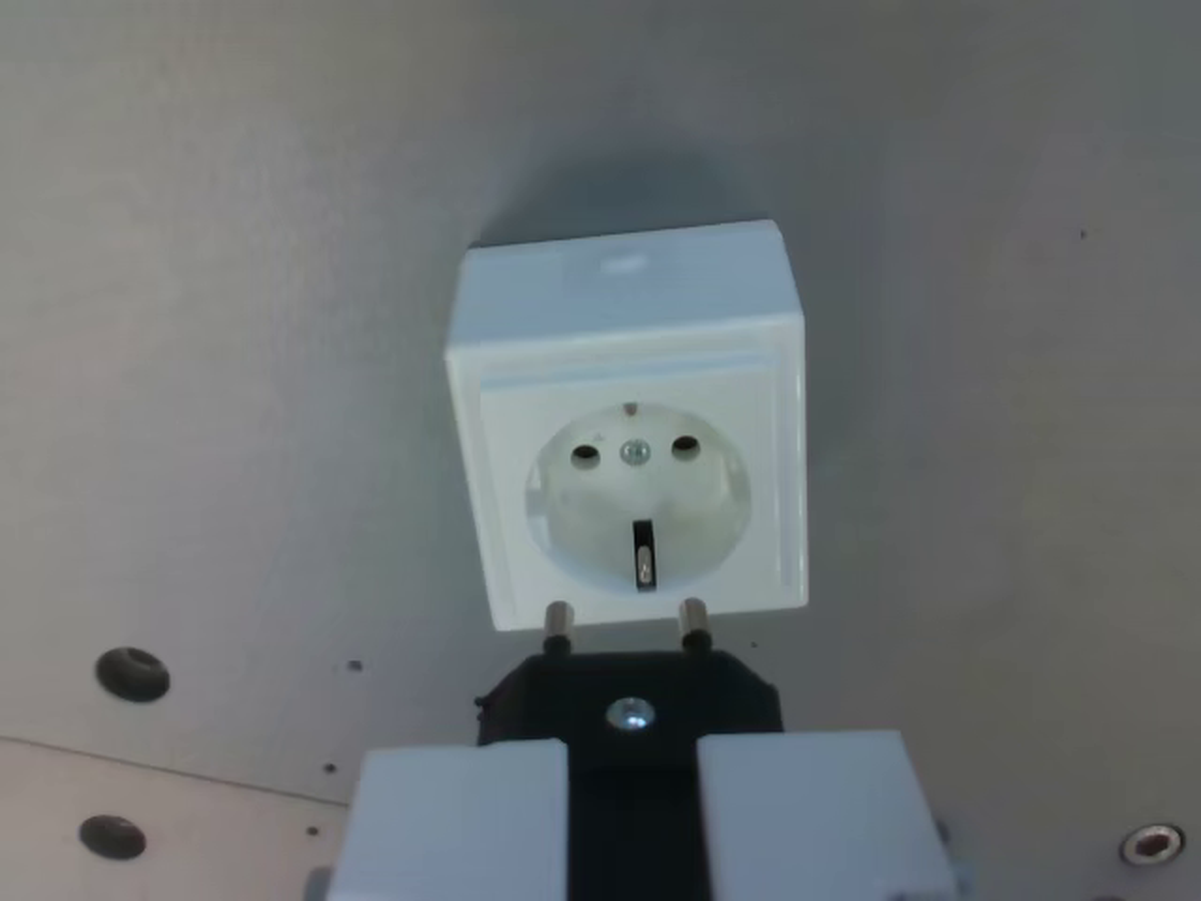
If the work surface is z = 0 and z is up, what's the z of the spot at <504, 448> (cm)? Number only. 5.0
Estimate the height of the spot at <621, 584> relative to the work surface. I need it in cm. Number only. 4.8
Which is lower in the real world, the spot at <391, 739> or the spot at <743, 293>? spot at <391, 739>
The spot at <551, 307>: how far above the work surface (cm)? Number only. 3.4
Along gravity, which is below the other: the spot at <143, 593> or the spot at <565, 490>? spot at <143, 593>
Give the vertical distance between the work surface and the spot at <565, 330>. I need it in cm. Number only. 4.4
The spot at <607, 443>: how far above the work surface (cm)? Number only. 3.4
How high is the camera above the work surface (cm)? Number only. 22.0
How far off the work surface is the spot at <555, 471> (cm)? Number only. 3.9
